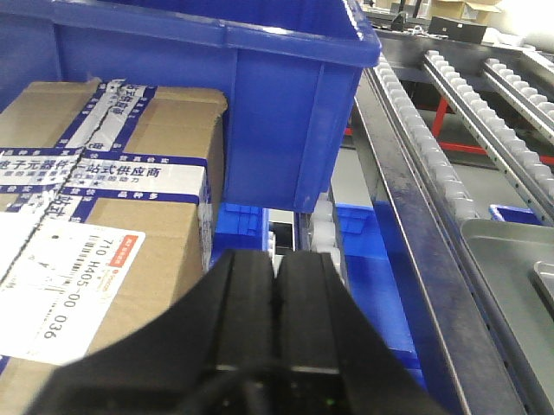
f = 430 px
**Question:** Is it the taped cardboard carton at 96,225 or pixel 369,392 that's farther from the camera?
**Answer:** The taped cardboard carton at 96,225 is further away.

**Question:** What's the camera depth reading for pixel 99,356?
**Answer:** 6.6 cm from the camera.

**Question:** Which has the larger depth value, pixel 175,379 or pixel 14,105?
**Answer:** Pixel 14,105 sits farther back.

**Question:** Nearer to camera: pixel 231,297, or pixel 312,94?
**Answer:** Closer: pixel 231,297

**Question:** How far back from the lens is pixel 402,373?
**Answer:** It's roughly 7.0 cm from the lens.

